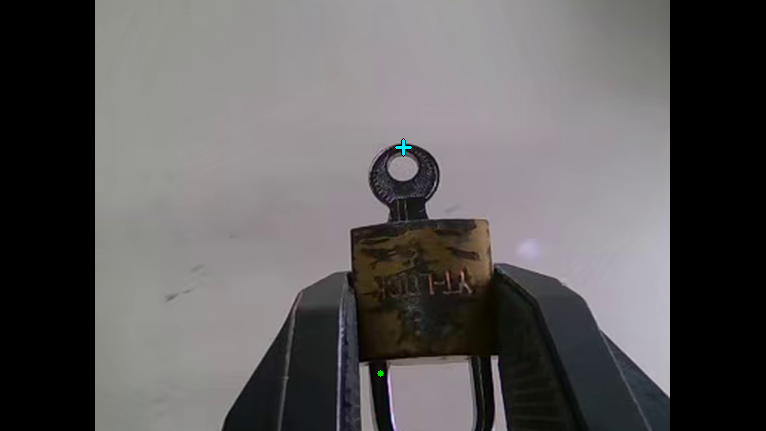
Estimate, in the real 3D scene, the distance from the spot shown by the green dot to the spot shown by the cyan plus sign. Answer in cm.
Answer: The 3D distance between the spot shown by the green dot and the spot shown by the cyan plus sign comes to 4.2 centimetres.
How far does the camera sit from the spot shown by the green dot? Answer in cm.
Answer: In camera coordinates, the spot shown by the green dot has a depth of 9.6 centimetres.
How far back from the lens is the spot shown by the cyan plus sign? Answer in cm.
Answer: The distance from the camera to the spot shown by the cyan plus sign is 11.2 centimetres.
